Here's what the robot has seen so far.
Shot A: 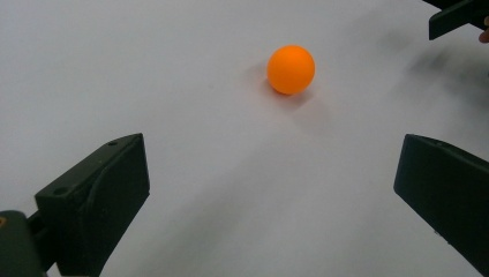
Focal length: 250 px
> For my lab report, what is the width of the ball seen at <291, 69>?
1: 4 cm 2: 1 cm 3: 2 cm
1
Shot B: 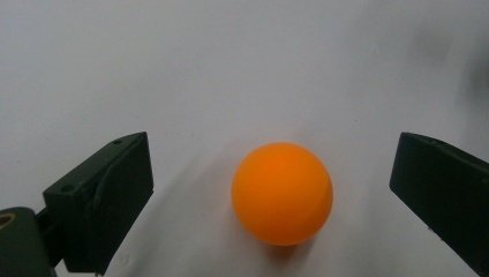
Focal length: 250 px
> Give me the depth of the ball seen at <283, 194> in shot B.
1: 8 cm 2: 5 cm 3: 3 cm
1
